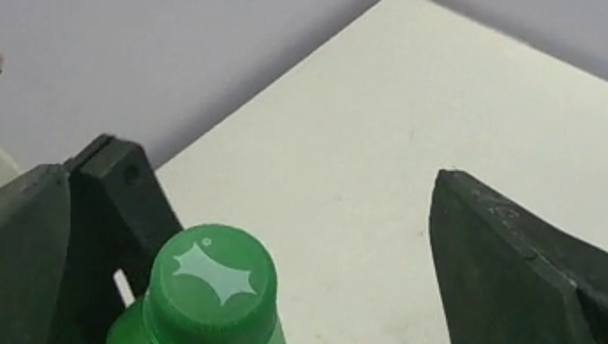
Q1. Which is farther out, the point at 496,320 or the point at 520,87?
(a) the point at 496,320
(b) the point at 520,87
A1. b

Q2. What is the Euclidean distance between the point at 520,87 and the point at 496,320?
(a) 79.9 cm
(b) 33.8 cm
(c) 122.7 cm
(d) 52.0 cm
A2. a

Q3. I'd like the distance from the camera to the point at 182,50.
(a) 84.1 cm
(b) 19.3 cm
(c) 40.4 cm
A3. a

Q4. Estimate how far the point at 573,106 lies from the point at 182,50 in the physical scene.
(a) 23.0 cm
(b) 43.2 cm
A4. b

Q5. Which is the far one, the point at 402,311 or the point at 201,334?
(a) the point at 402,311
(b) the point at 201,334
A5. a

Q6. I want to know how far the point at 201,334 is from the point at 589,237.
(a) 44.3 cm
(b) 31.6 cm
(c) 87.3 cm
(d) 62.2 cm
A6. d

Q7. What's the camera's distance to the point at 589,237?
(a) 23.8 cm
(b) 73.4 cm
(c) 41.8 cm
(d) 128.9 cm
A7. b

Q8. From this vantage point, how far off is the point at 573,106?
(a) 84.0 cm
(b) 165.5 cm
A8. a

